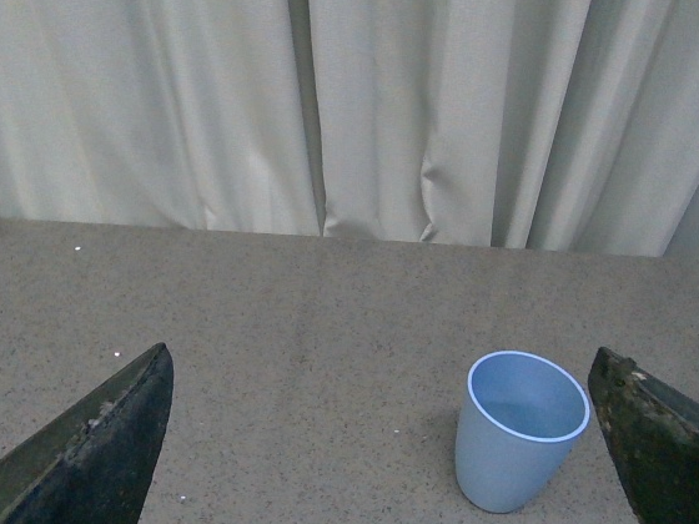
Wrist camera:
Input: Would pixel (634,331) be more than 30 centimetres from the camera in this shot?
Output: yep
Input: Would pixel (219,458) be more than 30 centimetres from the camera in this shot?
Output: yep
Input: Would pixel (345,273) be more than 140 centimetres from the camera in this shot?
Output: nope
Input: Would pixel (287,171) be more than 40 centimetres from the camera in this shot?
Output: yep
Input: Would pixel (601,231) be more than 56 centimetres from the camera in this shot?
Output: yep
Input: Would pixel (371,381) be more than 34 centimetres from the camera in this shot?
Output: yep
